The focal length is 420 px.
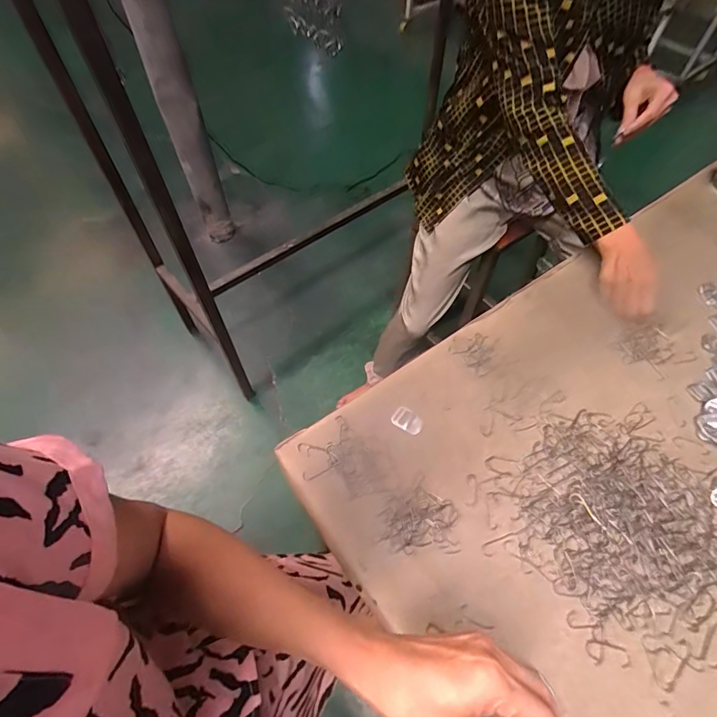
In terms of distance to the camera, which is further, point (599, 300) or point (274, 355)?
point (274, 355)

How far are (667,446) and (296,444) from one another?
0.459 metres

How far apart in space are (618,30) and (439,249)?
0.478m

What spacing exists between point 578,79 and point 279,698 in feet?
3.354

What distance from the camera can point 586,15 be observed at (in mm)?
691

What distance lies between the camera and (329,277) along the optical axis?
5.655 ft

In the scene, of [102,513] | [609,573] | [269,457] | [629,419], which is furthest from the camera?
[269,457]

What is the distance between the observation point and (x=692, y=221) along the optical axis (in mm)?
761

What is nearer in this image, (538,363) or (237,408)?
(538,363)

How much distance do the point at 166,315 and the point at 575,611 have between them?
60.50 inches

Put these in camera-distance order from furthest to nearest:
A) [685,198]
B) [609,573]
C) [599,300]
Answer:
1. [685,198]
2. [599,300]
3. [609,573]

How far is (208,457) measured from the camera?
130.5 centimetres

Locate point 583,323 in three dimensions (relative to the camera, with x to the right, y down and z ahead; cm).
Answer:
(33.7, -5.2, 62.4)

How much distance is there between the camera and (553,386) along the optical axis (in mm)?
563

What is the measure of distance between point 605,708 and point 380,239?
160.0 centimetres

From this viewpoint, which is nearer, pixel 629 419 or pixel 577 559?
pixel 577 559

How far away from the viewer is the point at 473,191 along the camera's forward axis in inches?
35.20

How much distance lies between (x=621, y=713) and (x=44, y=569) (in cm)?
47.9

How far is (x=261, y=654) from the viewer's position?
1.406 feet

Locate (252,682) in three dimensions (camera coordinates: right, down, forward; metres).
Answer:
(-0.098, 0.298, 0.395)

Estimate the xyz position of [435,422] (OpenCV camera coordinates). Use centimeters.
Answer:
(9.7, 8.0, 52.9)

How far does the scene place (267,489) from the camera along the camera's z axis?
4.212 ft

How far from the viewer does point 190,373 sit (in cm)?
158.3
